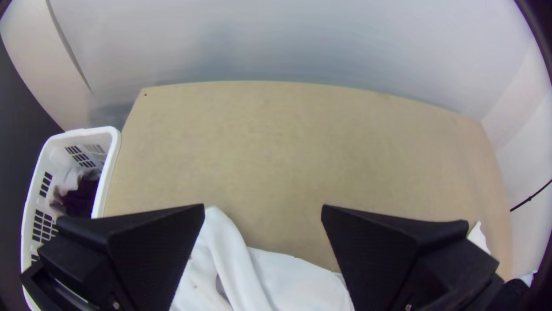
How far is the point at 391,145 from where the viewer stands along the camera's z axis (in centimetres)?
33.8

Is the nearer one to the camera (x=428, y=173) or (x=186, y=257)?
(x=186, y=257)

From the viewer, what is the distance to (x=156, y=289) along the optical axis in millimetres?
55

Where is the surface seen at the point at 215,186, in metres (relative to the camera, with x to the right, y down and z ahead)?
(-0.070, 0.041, 0.294)

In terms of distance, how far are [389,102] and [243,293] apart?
19.28 inches

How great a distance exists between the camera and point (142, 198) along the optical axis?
0.913 ft

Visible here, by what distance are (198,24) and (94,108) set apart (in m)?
0.611

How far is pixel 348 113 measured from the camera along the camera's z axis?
1.219 feet

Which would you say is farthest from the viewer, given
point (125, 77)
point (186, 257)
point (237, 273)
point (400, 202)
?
point (125, 77)

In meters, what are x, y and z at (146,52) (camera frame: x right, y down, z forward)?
(-0.324, -0.301, 0.430)

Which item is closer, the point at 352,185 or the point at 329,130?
the point at 352,185

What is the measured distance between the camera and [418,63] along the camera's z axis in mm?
415

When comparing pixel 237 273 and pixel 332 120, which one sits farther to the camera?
pixel 332 120

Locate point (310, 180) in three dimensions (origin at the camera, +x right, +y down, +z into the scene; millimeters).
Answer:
(75, 33, 301)

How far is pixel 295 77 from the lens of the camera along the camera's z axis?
530 mm

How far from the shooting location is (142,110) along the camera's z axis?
37.1 centimetres

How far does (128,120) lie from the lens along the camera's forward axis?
0.358 meters

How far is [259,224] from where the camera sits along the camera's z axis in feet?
0.877

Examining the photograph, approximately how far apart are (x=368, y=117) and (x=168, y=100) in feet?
1.398

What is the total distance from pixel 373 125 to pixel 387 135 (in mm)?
38

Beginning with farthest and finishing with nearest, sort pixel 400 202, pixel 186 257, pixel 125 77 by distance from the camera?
pixel 125 77, pixel 400 202, pixel 186 257

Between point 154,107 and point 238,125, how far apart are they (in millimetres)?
197

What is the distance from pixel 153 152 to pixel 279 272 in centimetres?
28.4
